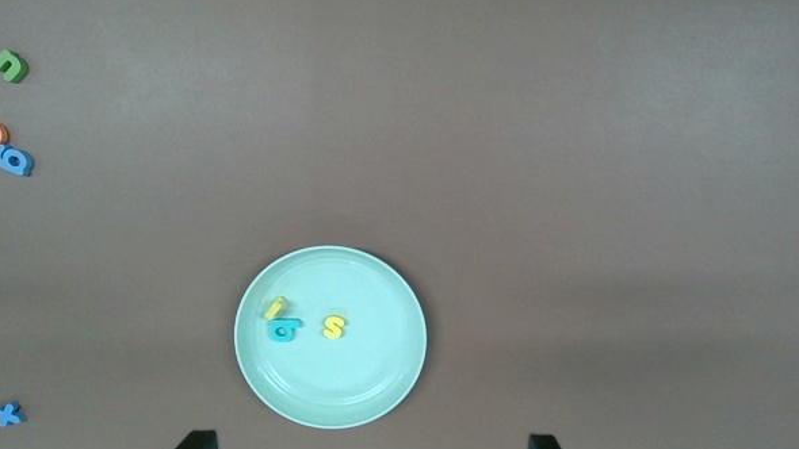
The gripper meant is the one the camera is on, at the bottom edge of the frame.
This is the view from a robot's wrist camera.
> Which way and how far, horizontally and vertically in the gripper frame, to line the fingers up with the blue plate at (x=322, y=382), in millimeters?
83 mm to the left / 125 mm down
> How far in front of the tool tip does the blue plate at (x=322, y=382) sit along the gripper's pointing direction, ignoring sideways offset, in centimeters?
39.6 cm
